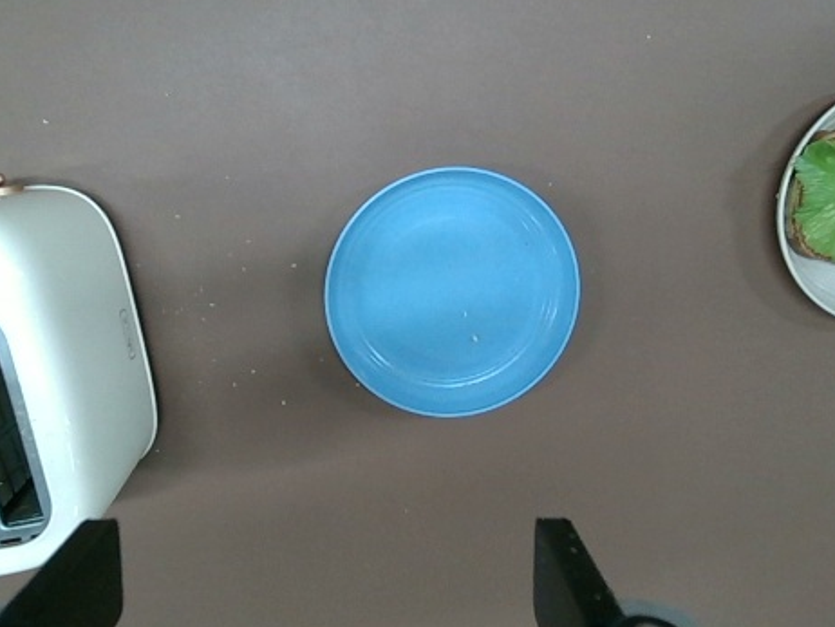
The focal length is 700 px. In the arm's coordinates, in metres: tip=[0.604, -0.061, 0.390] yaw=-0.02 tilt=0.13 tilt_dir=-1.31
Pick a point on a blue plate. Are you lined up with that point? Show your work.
Blue plate: pixel (450, 286)
Spot straight below the gripper: (342, 243)
Error right in the image ≈ 0.085 m
Error up in the image ≈ -0.039 m
Image right, in the arm's axes = (cos(yaw), sin(yaw)) = (cos(-0.02), sin(-0.02)) = (1.000, -0.020)
Image up, in the arm's axes = (-sin(yaw), cos(yaw)) = (0.020, 1.000)
Move = error right × image right + error up × image up = 0.085 × (1.000, -0.020) + (-0.039) × (0.020, 1.000) = (0.084, -0.041) m
Target = tip + move = (0.604, -0.061) + (0.084, -0.041) = (0.688, -0.102) m
Length of the move = √(0.084² + (-0.041)²) = 0.093 m
Lined up (within 0.02 m)? 0.093 ≥ 0.02, so no
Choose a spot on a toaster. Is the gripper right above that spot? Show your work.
Toaster: pixel (4, 282)
Spot straight below the gripper: (342, 243)
Error right in the image ≈ -0.186 m
Error up in the image ≈ 0.009 m (measured in the arm's xy plane; from this camera angle, the point appears below the landing spot)
Image right, in the arm's axes = (cos(yaw), sin(yaw)) = (cos(-0.02), sin(-0.02)) = (1.000, -0.020)
Image up, in the arm's axes = (-sin(yaw), cos(yaw)) = (0.020, 1.000)
Move = error right × image right + error up × image up = -0.186 × (1.000, -0.020) + 0.009 × (0.020, 1.000) = (-0.186, 0.013) m
Target = tip + move = (0.604, -0.061) + (-0.186, 0.013) = (0.418, -0.048) m
Length of the move = √((-0.186)² + 0.013²) = 0.186 m
Lined up (within 0.02 m)? 0.186 ≥ 0.02, so no
